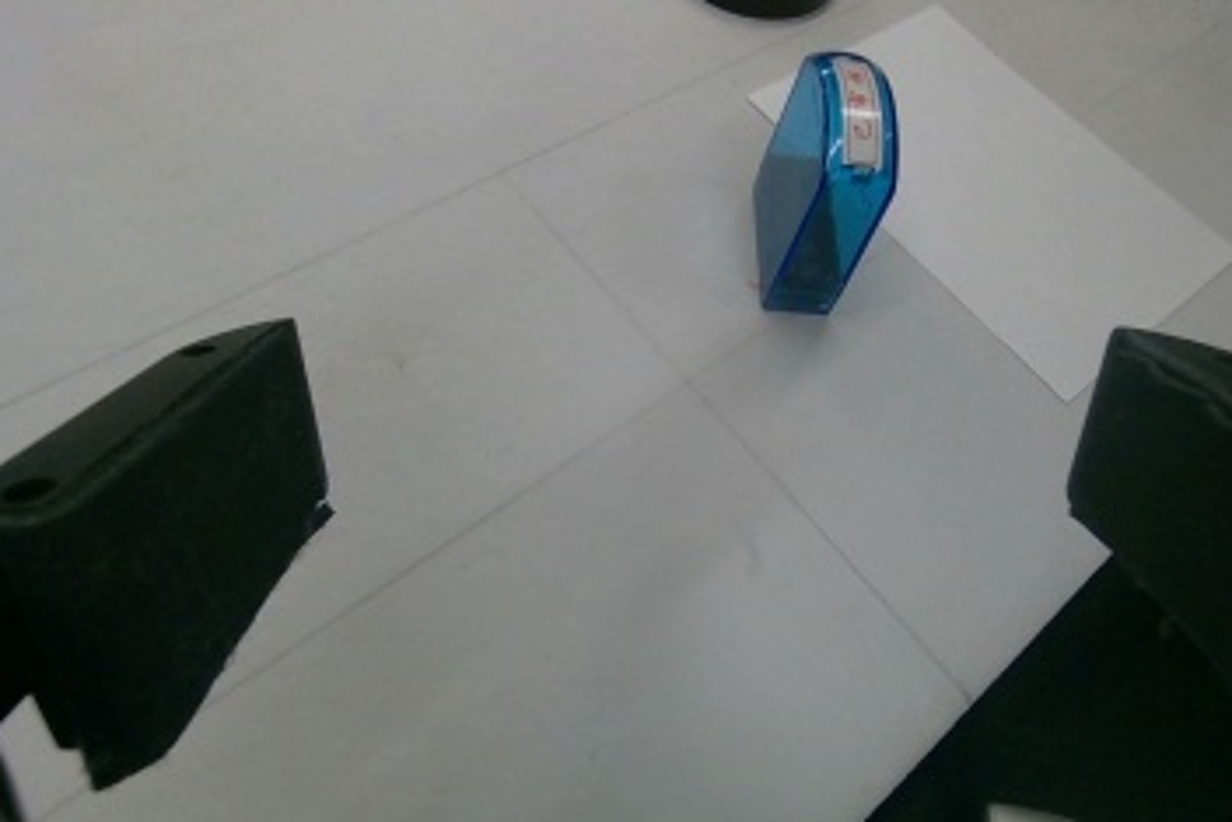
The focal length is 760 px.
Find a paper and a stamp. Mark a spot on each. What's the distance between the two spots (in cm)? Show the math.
Paper: at (1023, 211), depth: about 26.0 cm
Stamp: at (824, 187), depth: about 18.5 cm
Offset across the image: about 8.8 cm
Depth offset = 26.0 - 18.5 = 7.5 cm
Distance = sqrt(offset across the image^2 + depth offset^2) = sqrt(8.8^2 + 7.5^2) = 11.6 cm
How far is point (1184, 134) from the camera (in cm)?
29.1
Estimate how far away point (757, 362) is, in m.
0.218
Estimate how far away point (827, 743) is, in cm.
17.4
